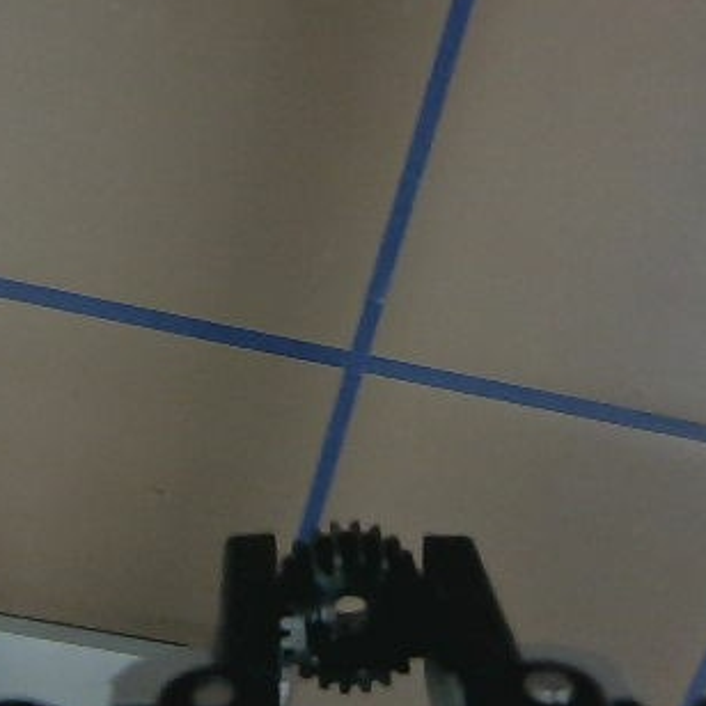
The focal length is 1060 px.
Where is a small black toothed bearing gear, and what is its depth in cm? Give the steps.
Location: (349, 581)
Edge pixels: (349, 526), (349, 688)
Size in pixels = 688 - 526 = 162 px
Real size ≈ 2.2 cm
Depth = focal length * real size / size in pixels = 1060 * 2.2 / 162 = 14.4 cm
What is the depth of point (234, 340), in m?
0.523
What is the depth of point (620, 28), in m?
0.474
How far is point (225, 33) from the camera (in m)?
0.471
